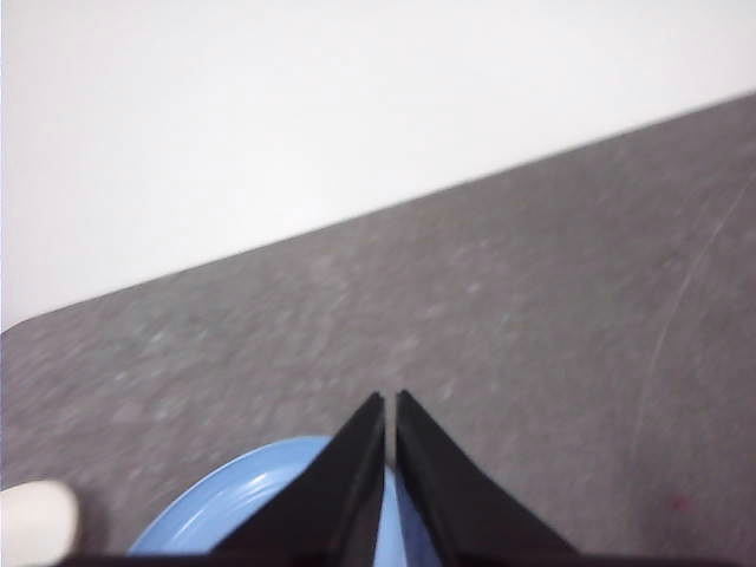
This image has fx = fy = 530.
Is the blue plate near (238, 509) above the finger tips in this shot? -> no
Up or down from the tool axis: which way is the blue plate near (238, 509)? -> down
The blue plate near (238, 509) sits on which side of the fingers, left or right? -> left
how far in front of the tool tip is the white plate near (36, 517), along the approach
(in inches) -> 9.0
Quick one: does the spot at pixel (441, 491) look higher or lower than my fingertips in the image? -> lower
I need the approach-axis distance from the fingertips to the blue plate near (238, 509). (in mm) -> 182
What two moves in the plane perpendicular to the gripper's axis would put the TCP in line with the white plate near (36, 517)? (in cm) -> left by 28.4, down by 26.1
